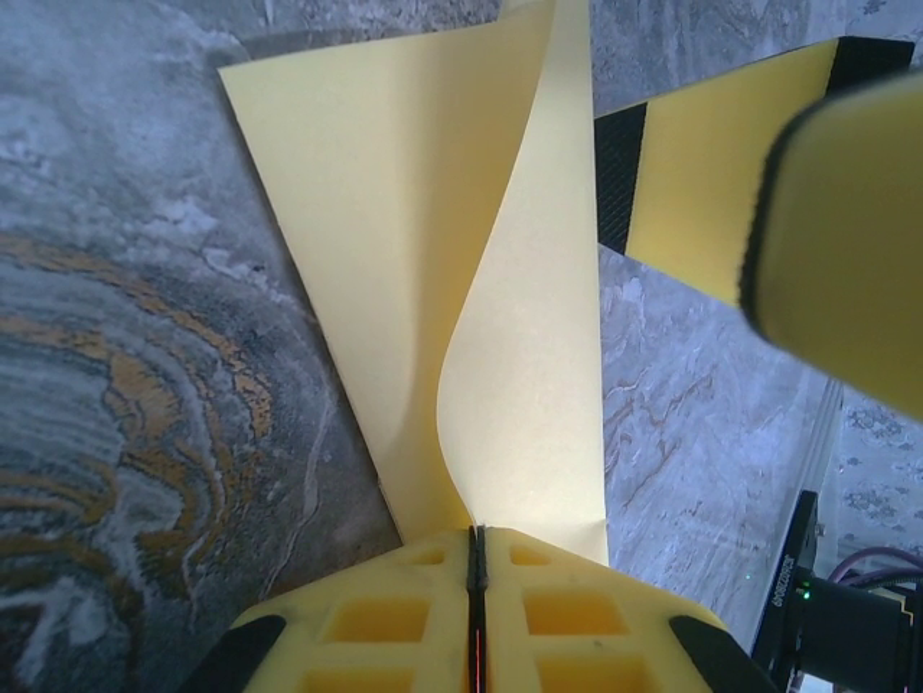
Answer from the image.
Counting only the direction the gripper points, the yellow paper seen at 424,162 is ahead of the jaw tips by 0.021m.
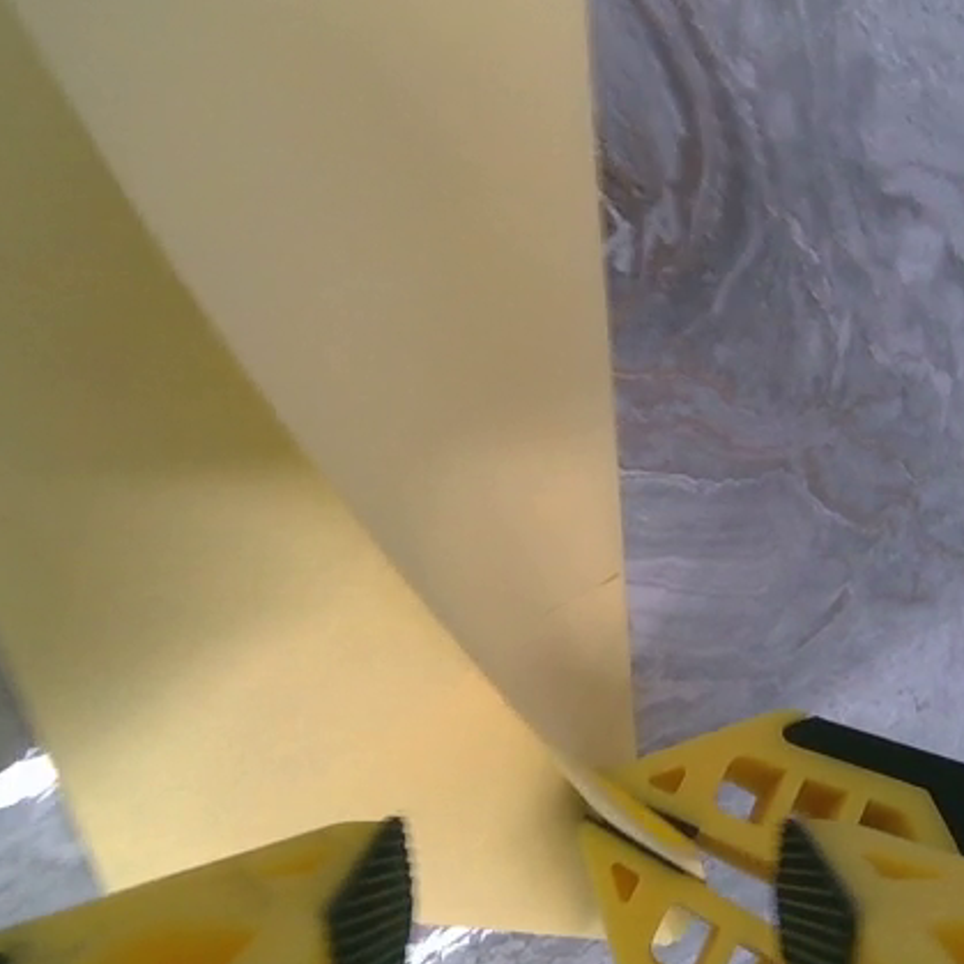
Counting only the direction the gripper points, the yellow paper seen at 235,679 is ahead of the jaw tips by 0.027m.
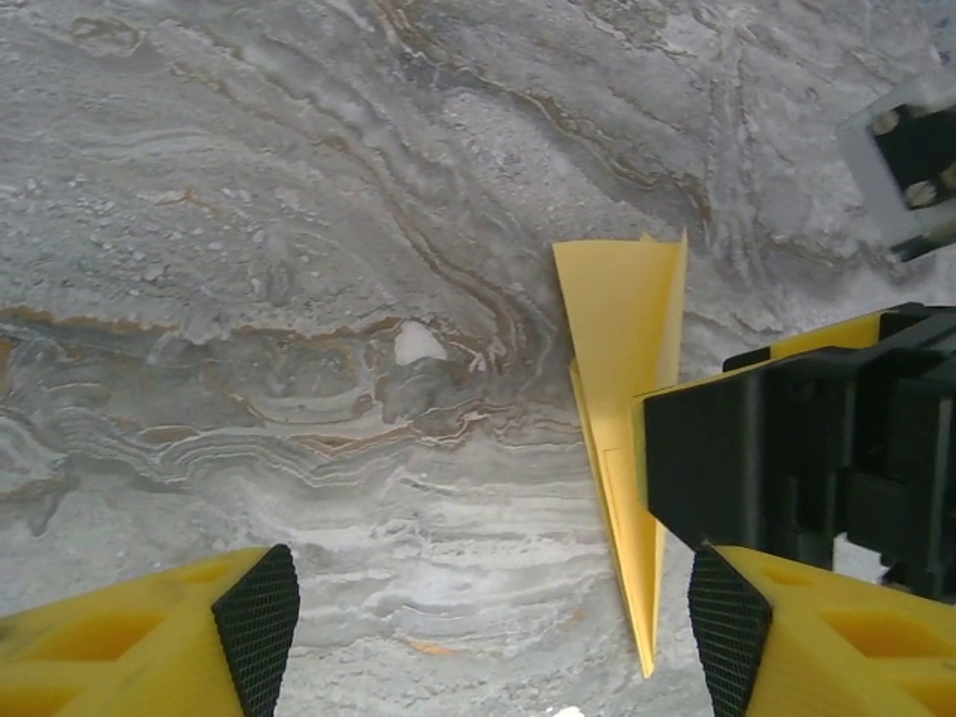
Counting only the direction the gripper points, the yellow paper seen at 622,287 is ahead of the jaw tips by 0.209m.
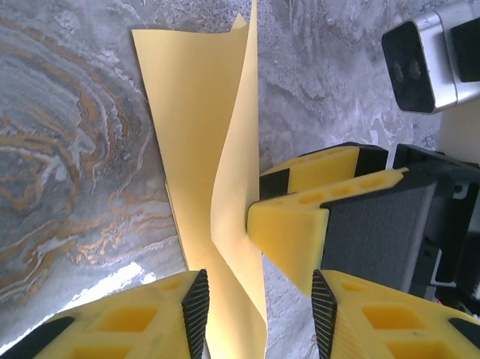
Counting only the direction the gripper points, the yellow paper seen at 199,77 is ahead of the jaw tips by 0.075m.
